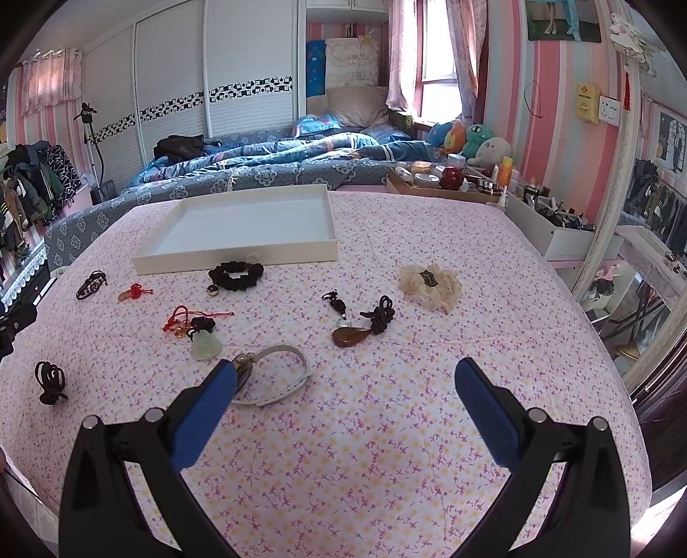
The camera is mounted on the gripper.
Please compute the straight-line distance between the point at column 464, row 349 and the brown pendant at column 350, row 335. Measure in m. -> 0.122 meters.
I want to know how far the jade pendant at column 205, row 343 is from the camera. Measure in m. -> 0.238 meters.
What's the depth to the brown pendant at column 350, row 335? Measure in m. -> 0.263 meters.
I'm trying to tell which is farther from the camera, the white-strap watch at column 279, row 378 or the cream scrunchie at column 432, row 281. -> The cream scrunchie.
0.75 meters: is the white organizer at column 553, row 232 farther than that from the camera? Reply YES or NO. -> NO.
